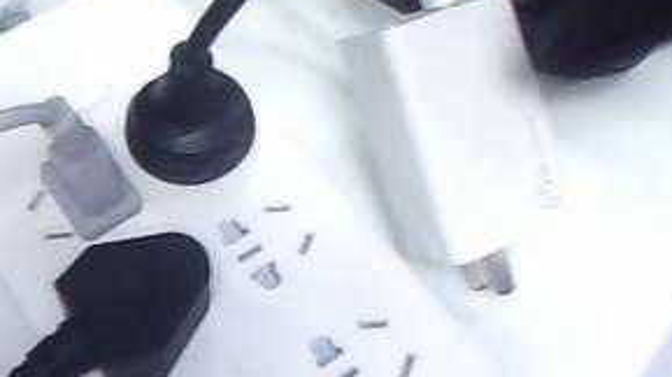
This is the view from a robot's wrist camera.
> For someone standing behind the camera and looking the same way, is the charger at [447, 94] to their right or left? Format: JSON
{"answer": "right"}
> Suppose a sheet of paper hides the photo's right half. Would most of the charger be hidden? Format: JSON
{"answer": "yes"}
